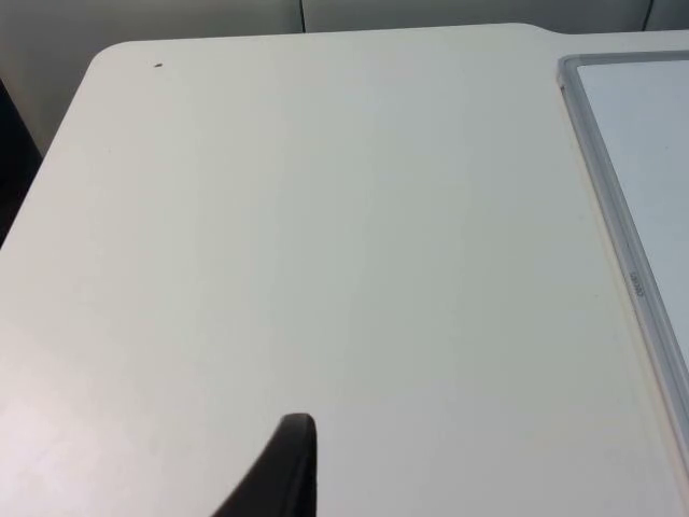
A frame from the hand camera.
Camera-to-spot at pixel (613, 212) range?
A: 53 centimeters B: 113 centimeters

A

Camera-to-spot at pixel (299, 355) range?
A: 10 centimeters B: 46 centimeters C: 22 centimeters

B

Camera-to-spot at pixel (13, 490) range?
A: 41 centimeters B: 124 centimeters C: 86 centimeters D: 59 centimeters

A

Camera-to-spot at pixel (408, 56) range?
A: 130 centimeters B: 70 centimeters

B

